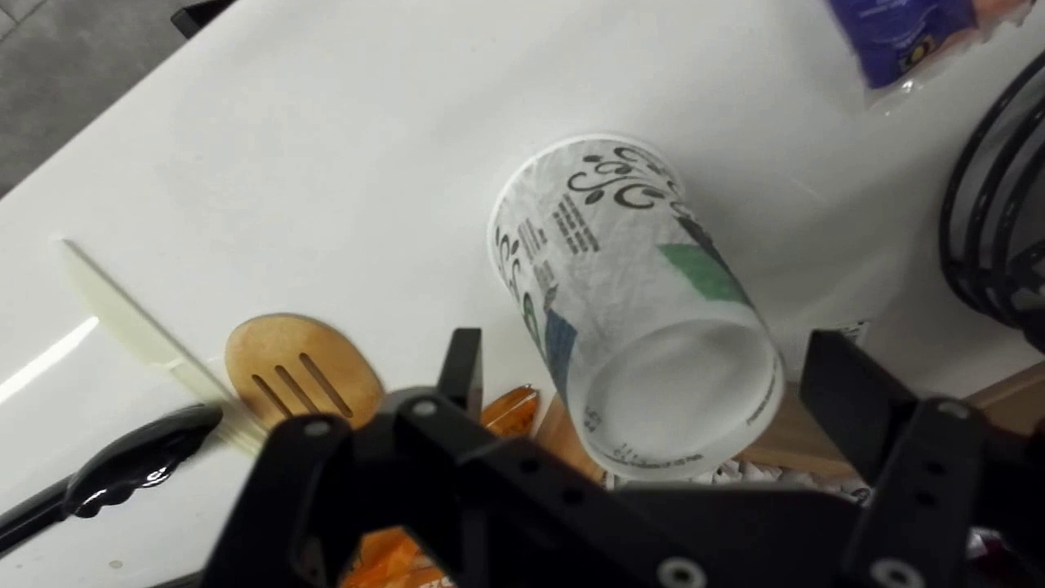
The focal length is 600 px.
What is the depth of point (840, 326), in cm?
31.1
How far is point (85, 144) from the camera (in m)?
0.21
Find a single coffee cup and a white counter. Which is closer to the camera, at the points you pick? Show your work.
Single coffee cup: at (629, 287), depth ≈ 17.3 cm
White counter: at (326, 205), depth ≈ 23.8 cm
Comparison: 17.3 < 23.8
Closer: single coffee cup
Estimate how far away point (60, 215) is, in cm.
22.5
